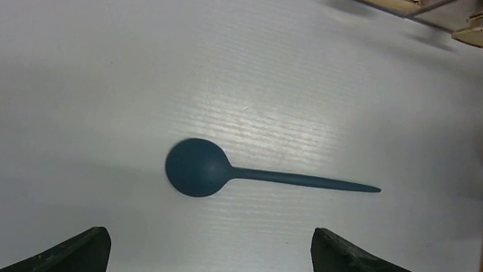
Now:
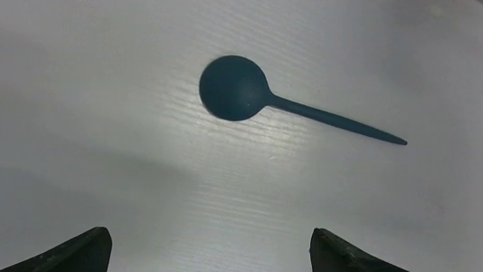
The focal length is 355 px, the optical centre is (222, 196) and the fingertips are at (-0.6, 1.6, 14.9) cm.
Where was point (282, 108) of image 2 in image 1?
[246, 178]
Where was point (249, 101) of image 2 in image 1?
[213, 177]
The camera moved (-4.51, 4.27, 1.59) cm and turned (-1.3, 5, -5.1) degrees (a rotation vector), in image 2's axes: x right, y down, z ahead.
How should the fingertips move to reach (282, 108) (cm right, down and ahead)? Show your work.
In image 1: (246, 178)
Lens distortion: small
Corrected for the turn = (246, 178) rotated by (1.3, -5, 5.1) degrees = (217, 171)
Disparity in x = 217 - 282 = -65 px
Pixels from centre = 217 - 222 = -5 px
Depth = (focal length * move right - pixels from centre * move ahead) / disparity = (355 * (-4.51) - (-5) * 1.59) / (-65) = (-1601.05 - (-7.95)) / (-65) = -1593.1 / (-65) = 24.5 cm
Right of the camera = (x - centre x) * depth / focal length = (282 - 222) * 24.5 / 355 = 4.1 cm
Down from the camera = (y - centre y) * depth / focal length = (108 - 196) * 24.5 / 355 = -6.1 cm
Offset = (right, down, depth) - fingertips = (4.1, -6.1, 24.5) - (-0.6, 1.6, 14.9) = (4.7, -7.7, 9.6) cm
Between the fingers? no
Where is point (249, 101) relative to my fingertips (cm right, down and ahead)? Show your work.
In image 1: (213, 177)
Lens distortion: small
Corrected for the turn = (213, 177) rotated by (1.3, -5, 5.1) degrees = (184, 167)
Disparity in y = 167 - 101 = 66 px
Pixels from centre = 167 - 196 = -29 px
Depth = (focal length * move down - pixels from centre * move ahead) / disparity = (355 * 4.27 - (-29) * 1.59) / 66 = (1515.85 - (-46.11)) / 66 = 1561.96 / 66 = 23.7 cm
Right of the camera = (x - centre x) * depth / focal length = (249 - 222) * 23.7 / 355 = 1.8 cm
Down from the camera = (y - centre y) * depth / focal length = (101 - 196) * 23.7 / 355 = -6.3 cm
Offset = (right, down, depth) - fingertips = (1.8, -6.3, 23.7) - (-0.6, 1.6, 14.9) = (2.4, -7.9, 8.8) cm
Between the fingers? no
